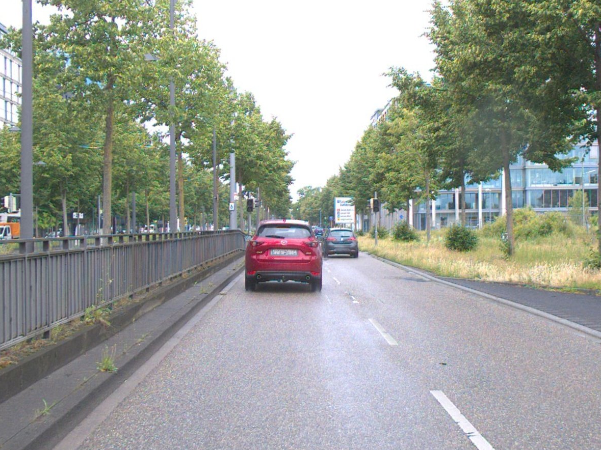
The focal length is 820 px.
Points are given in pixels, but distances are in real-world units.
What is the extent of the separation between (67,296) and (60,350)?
3.38 feet

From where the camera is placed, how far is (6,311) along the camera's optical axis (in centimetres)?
695

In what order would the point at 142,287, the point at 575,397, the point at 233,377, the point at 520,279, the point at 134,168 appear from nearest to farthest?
1. the point at 575,397
2. the point at 233,377
3. the point at 142,287
4. the point at 520,279
5. the point at 134,168

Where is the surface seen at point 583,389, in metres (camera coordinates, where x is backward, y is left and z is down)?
(-7.82, -2.72, 1.51)

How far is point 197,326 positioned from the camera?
12749mm

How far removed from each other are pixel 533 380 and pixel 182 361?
3.95m

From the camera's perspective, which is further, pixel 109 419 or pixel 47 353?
pixel 47 353

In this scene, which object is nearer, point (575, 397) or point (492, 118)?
point (575, 397)

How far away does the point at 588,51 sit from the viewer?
22611 millimetres

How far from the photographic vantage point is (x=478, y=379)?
27.5 feet

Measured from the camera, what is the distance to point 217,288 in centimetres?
1856

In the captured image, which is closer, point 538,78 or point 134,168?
point 538,78

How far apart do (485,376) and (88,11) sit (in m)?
7.42

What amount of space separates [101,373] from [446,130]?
98.5ft

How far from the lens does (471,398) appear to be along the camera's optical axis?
740 cm

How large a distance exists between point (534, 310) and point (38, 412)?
10.7 metres

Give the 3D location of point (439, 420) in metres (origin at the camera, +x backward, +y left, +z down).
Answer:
(-6.56, -1.11, 1.49)

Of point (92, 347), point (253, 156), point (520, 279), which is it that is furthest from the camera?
point (253, 156)

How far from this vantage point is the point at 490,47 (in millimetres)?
24389

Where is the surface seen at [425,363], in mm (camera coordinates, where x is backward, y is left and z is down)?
(-9217, -1405, 1488)

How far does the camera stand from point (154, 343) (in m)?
9.84

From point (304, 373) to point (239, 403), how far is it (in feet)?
5.37

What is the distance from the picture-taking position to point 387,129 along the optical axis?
2483 inches
